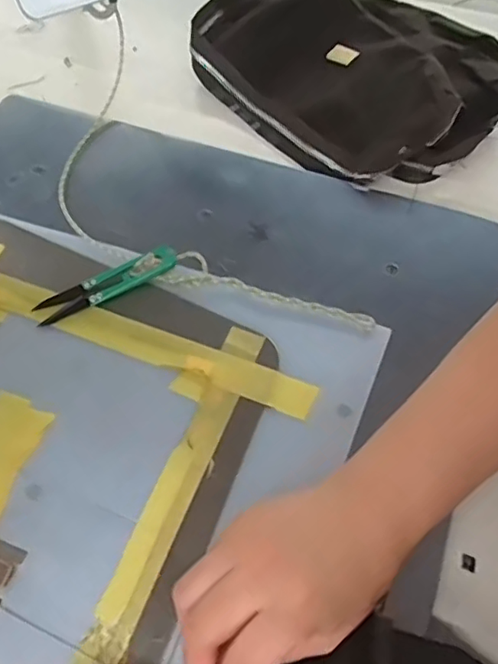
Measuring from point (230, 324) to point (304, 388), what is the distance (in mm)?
68

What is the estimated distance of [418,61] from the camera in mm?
510

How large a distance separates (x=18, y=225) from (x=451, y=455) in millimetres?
349

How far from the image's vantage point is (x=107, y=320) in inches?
16.26

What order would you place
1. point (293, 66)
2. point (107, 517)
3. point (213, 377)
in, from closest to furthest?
1. point (107, 517)
2. point (213, 377)
3. point (293, 66)

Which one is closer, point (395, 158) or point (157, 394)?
point (157, 394)

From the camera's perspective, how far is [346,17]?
546 mm

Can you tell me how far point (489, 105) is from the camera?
49.1 centimetres

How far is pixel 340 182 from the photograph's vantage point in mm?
471

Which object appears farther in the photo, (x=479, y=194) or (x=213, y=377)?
(x=479, y=194)

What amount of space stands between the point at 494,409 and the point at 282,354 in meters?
0.14

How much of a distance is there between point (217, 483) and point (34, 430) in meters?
0.12

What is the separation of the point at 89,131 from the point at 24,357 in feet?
0.72

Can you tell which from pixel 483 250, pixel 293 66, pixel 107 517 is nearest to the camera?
pixel 107 517

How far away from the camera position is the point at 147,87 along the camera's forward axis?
1.821ft

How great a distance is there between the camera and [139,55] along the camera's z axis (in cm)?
58.9

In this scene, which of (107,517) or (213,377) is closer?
(107,517)

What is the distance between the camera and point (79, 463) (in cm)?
36.8

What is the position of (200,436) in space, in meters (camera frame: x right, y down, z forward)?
(-0.030, 0.065, 0.372)

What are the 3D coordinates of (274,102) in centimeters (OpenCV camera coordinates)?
(2.2, -20.4, 52.1)

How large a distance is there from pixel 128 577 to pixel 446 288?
280 mm

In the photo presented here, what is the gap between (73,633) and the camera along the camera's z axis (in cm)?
32.1

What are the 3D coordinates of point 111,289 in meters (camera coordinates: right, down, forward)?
(-0.098, -0.030, 0.421)
